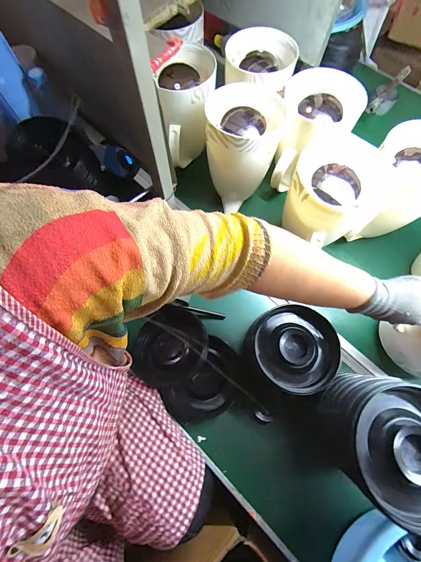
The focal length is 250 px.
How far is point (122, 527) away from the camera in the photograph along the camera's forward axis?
1.354 ft

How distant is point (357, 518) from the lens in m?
0.447

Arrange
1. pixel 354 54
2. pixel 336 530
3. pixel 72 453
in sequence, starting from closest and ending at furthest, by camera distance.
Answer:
pixel 72 453 < pixel 336 530 < pixel 354 54

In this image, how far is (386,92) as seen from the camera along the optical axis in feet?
2.524

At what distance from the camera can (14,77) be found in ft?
1.674

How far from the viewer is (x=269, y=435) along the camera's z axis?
498mm

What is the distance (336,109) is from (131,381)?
731mm

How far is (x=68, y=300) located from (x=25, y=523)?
0.200 m

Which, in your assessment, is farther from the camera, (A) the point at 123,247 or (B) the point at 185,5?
(B) the point at 185,5

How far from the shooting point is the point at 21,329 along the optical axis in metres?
0.174

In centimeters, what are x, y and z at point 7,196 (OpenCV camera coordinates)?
(-13.6, -5.6, 17.0)

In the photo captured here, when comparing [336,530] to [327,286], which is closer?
[327,286]

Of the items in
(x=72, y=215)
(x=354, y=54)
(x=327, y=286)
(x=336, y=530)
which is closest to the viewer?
(x=72, y=215)

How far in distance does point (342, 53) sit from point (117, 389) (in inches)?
39.54

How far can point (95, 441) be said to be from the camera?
297mm

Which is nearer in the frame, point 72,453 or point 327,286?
point 72,453

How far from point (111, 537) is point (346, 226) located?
76.0 cm

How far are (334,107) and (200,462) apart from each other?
0.778 metres

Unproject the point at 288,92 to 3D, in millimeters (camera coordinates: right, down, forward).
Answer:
(182, -441, 597)

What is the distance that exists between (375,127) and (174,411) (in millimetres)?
1126

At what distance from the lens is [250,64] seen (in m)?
0.610

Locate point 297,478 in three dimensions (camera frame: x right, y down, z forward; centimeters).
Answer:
(16.3, 37.0, 47.7)

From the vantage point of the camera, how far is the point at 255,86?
53.9 cm
